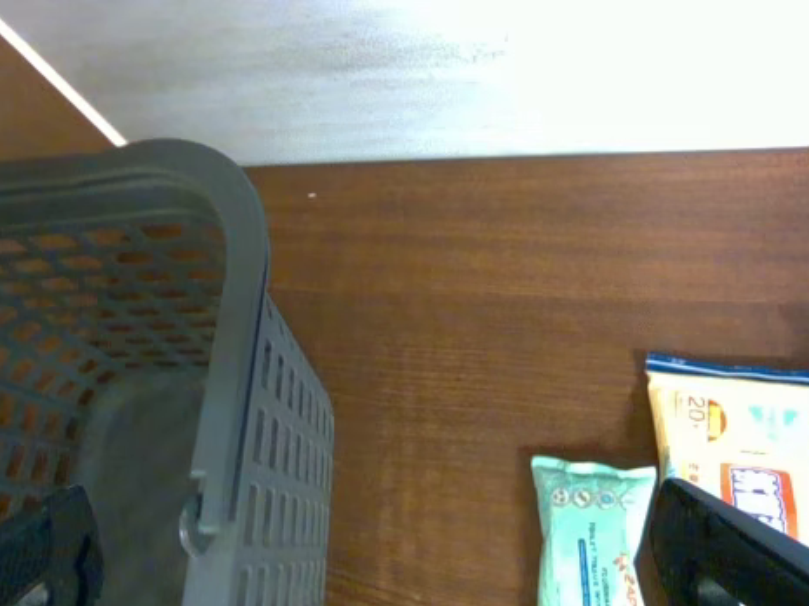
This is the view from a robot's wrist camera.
jaw tips to the green packet located at x=594, y=497 forward along the approach axis: 0.230m
the grey basket located at x=60, y=349 left/right from fingers: 0.259m to the left
forward distance from the fingertips along the gripper's axis to the grey basket located at x=60, y=349: 0.326m
